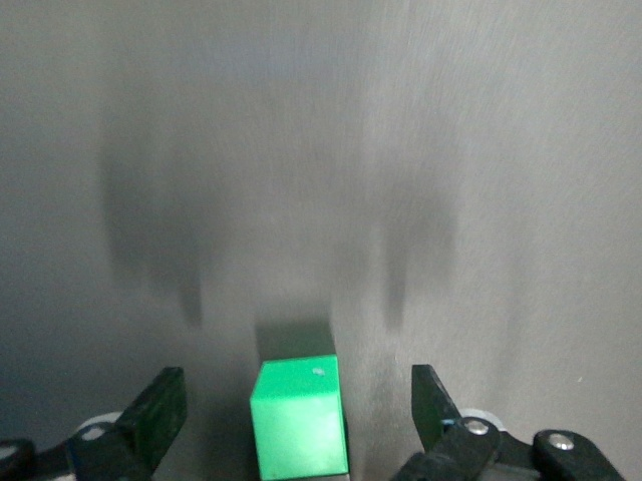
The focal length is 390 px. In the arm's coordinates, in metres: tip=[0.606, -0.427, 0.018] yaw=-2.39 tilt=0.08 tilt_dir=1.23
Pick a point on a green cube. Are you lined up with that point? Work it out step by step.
Green cube: pixel (295, 401)
Going straight down, the gripper lands at: (299, 391)
Gap right in the image ≈ 0.001 m
Gap up in the image ≈ 0.007 m (measured parallel to the ground, though from here the point appears below the landing spot)
Image right, in the arm's axes = (cos(yaw), sin(yaw)) = (cos(-2.39), sin(-2.39)) = (-0.731, -0.683)
Image up, in the arm's axes = (-sin(yaw), cos(yaw)) = (0.683, -0.731)
Move = gap right · image right + gap up · image up = 0.001 · (-0.731, -0.683) + 0.007 · (0.683, -0.731) = (0.004, -0.006) m
Goal = tip + move = (0.606, -0.427) + (0.004, -0.006) = (0.610, -0.433) m
Length of the move = √(0.004² + (-0.006)²) = 0.007 m
Lined up (within 0.02 m)? 0.007 < 0.02, so yes
